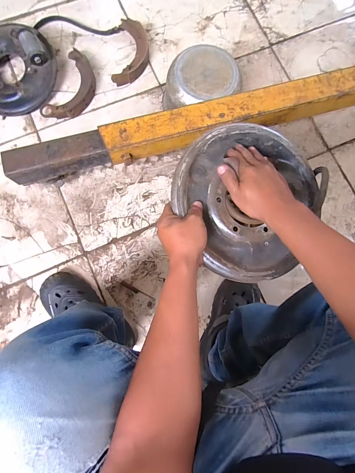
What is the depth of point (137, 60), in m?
0.77
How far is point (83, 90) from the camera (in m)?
0.74
